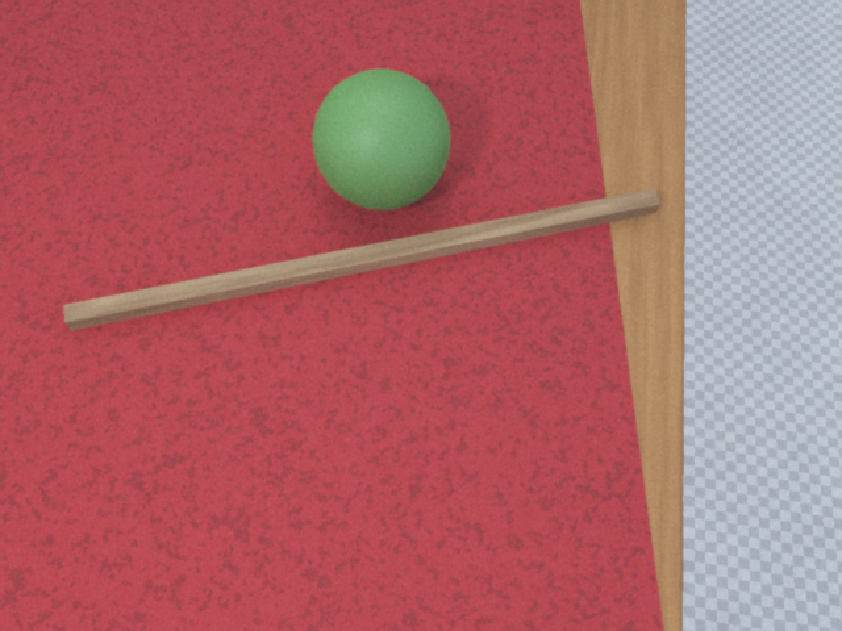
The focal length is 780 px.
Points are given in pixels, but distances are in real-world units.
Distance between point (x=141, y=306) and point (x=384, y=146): 0.137m
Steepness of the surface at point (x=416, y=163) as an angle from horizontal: 64 deg
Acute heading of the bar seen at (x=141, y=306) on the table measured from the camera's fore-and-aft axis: 76 deg
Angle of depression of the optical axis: 64 deg
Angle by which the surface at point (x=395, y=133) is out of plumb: 54 deg
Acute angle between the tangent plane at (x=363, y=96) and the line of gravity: 79 deg
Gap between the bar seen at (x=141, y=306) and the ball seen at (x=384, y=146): 0.015m
